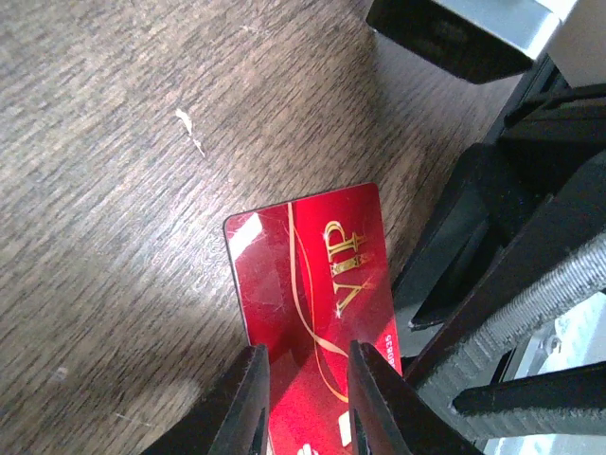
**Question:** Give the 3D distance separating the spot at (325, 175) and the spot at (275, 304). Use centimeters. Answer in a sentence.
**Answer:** Going straight from the spot at (325, 175) to the spot at (275, 304) covers 3.9 cm.

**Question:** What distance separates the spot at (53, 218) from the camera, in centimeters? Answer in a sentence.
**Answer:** Relative to the camera, the spot at (53, 218) sits at a depth of 7.0 cm.

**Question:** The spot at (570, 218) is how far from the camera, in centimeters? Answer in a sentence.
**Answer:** The estimated depth of the spot at (570, 218) from the camera is 7.0 cm.

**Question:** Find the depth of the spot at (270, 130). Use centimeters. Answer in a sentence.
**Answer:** The camera sees the spot at (270, 130) at a depth of 9.7 cm.

